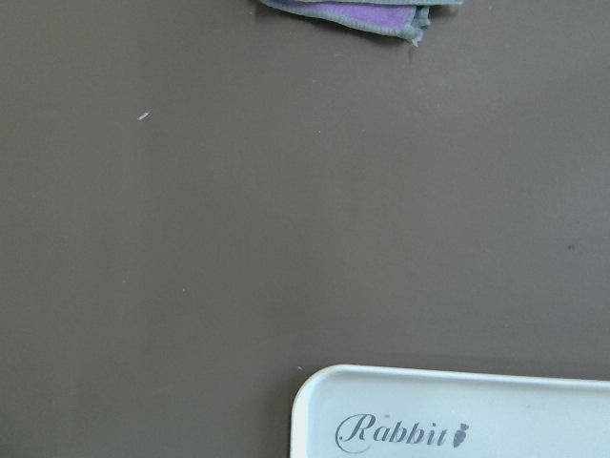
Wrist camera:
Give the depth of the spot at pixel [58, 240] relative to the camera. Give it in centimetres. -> Roughly 32.0 cm
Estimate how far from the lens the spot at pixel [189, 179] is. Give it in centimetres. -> Roughly 31.2 cm
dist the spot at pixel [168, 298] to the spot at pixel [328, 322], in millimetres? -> Roughly 115 mm
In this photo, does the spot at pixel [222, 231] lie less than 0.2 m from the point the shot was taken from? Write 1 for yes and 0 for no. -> 0
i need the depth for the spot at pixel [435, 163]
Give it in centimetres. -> Roughly 29.7 cm
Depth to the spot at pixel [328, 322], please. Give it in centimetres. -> Roughly 30.4 cm
